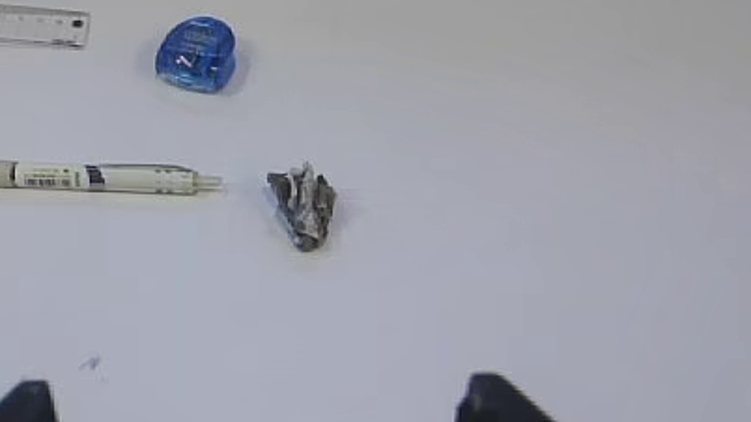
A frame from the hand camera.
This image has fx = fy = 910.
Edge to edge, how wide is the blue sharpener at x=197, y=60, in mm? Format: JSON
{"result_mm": 38}
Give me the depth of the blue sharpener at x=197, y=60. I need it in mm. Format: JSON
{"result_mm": 456}
